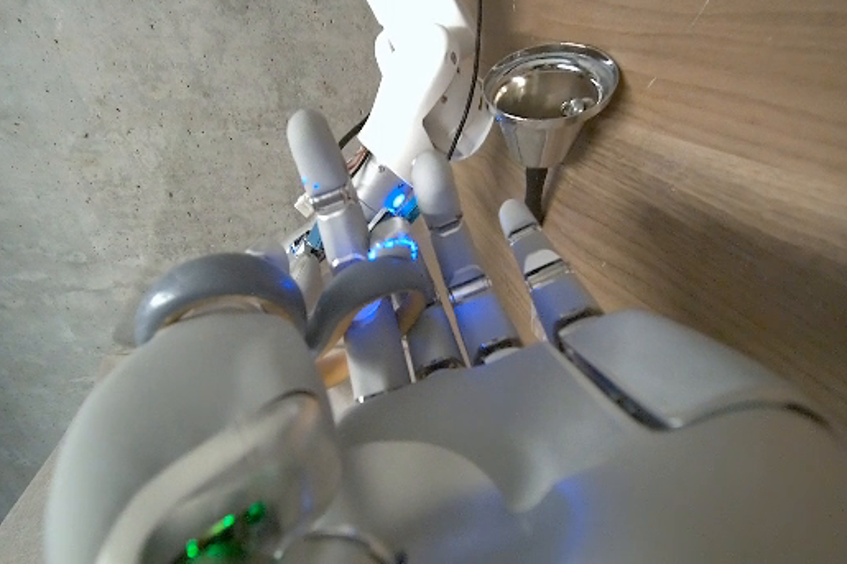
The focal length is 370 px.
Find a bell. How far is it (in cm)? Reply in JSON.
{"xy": [546, 84], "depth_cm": 24.0}
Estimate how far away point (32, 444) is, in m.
1.172
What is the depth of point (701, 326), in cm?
17.7
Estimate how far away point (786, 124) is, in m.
0.136
